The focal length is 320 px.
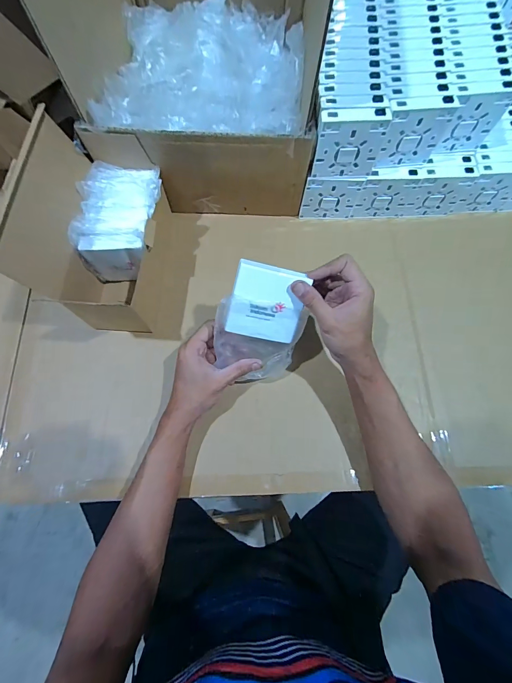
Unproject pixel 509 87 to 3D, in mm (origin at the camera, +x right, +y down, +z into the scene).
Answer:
(321, -322, 401)

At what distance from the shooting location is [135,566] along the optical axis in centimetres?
33.8

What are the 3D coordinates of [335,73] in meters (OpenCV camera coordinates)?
(0.102, -0.343, 0.406)

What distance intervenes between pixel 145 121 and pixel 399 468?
20.78 inches

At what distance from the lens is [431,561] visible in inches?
13.51

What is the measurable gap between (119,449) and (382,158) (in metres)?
0.553

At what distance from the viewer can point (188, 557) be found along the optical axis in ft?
1.607

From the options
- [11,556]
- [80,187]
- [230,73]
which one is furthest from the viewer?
[11,556]

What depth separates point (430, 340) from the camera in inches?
19.40

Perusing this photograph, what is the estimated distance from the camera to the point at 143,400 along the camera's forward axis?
453 millimetres

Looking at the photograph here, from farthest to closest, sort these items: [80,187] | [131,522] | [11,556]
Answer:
[11,556] > [80,187] > [131,522]

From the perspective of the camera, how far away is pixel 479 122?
1.442 ft

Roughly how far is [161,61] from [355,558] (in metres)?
0.777

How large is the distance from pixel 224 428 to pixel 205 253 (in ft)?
0.918

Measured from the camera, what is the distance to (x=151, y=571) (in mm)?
346

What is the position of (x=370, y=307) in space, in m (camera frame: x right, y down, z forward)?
(0.129, -0.039, 0.356)

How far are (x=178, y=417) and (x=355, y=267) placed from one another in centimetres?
27.4

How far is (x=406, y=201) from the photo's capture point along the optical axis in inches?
20.27

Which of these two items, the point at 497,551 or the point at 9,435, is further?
the point at 497,551

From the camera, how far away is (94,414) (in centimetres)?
44.8

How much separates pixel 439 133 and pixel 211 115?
305 millimetres

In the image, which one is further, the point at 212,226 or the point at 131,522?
the point at 212,226

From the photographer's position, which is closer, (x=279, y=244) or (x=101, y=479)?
(x=101, y=479)
